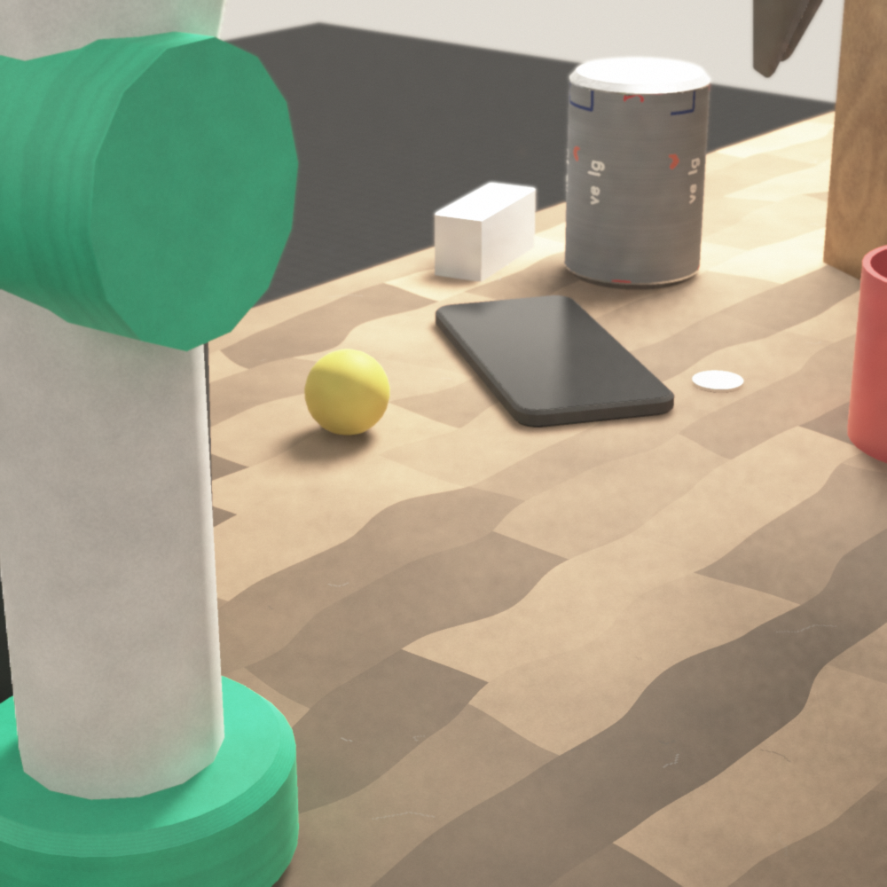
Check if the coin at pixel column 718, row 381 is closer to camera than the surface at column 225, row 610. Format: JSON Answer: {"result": false}
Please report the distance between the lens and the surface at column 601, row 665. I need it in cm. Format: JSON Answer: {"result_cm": 61.1}
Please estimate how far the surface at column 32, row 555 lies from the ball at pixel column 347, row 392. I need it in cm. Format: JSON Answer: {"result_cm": 32.9}
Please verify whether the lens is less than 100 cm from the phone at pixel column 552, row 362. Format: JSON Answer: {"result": true}
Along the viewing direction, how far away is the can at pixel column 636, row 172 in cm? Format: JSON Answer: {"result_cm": 95.4}
